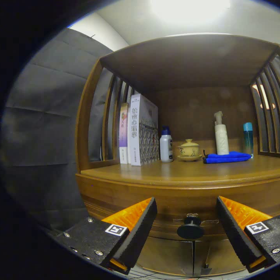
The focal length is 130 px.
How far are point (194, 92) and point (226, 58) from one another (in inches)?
9.98

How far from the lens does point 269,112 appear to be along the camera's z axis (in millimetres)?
244

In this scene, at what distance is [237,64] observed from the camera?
25.4cm

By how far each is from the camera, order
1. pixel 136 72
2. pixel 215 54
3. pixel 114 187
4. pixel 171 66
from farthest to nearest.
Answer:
pixel 136 72 → pixel 171 66 → pixel 215 54 → pixel 114 187

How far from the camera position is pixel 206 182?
15.4cm

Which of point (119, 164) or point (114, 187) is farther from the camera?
point (119, 164)

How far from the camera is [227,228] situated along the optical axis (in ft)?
0.222

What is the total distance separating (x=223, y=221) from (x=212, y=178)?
0.309ft

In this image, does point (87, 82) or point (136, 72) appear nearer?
point (87, 82)

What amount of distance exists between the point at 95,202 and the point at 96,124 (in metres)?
0.783

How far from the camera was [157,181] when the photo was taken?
18.9 cm

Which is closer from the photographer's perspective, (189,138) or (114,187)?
(114,187)

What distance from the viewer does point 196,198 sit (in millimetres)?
147

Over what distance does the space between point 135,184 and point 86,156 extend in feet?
0.564

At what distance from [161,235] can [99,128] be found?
893 mm

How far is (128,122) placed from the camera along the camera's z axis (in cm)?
41.5

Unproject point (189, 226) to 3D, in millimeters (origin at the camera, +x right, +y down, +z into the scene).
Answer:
(50, 124, 114)

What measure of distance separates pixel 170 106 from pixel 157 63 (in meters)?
0.240

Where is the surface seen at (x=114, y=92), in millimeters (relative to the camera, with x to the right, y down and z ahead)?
(-102, -184, 418)

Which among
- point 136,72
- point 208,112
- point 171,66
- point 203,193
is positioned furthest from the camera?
point 208,112

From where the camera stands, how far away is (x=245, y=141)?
0.324 metres

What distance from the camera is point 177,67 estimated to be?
0.362m

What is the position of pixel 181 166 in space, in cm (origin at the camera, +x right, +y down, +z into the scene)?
(10.3, 7.7, 30.5)
